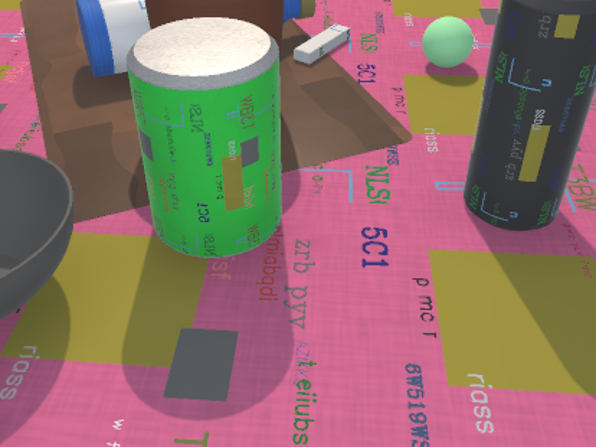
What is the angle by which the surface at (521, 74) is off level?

about 90 degrees

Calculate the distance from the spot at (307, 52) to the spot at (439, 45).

about 10.5 centimeters

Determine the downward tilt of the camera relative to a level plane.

about 40 degrees

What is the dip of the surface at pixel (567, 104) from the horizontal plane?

about 90 degrees

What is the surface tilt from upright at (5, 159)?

about 7 degrees

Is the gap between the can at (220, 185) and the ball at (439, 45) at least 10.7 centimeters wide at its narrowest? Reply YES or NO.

YES

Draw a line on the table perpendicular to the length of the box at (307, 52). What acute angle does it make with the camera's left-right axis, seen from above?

about 35 degrees

